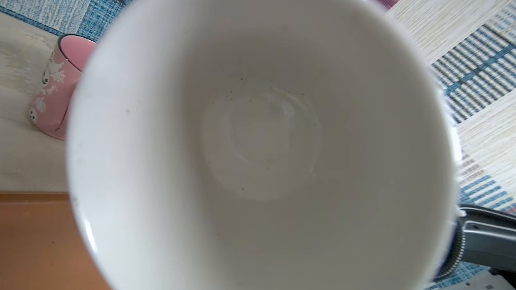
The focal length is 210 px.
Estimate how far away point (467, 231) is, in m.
0.26
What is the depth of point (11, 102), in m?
0.29
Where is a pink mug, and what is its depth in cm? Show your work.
Pixel: (74, 48)
Opposite edges: (43, 132), (76, 35)
Size in the image = √((76 − 43)² + (132 − 35)²) = 102 px
True size ≈ 13.2 cm
Distance from the camera = focal length × true size ÷ size in the image = 210 × 13.2 ÷ 102 = 27.2 cm
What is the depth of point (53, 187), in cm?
26.9
